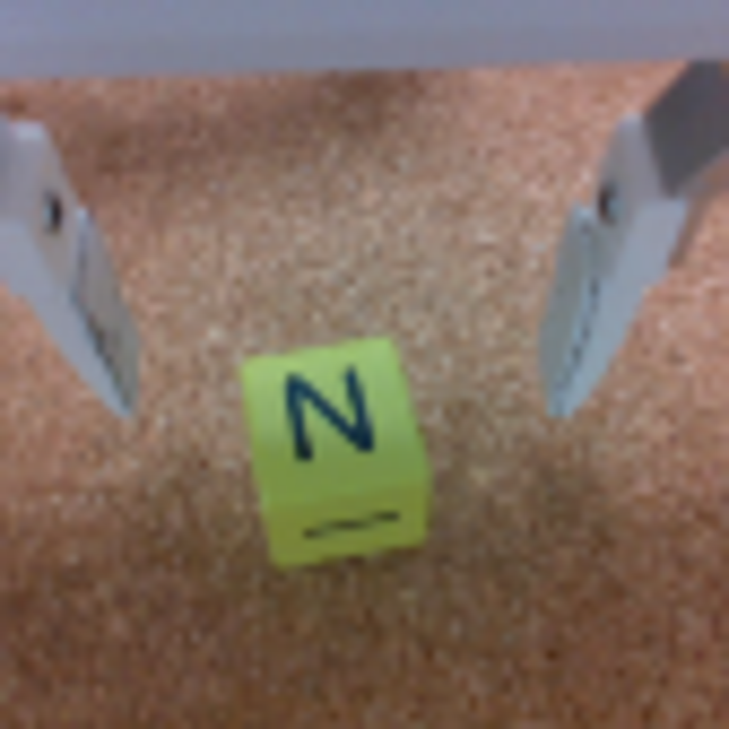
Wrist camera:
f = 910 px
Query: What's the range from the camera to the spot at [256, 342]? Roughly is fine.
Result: 9 inches
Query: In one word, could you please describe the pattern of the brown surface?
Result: Speckled
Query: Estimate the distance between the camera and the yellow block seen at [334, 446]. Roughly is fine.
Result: 7 inches
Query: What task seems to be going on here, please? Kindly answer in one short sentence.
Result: The open gripper seems to be about to pick up the small lettered cube.
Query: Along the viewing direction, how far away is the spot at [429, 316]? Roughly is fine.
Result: 10 inches
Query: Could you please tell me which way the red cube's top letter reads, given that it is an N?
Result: The cube is yellow-green, not red.
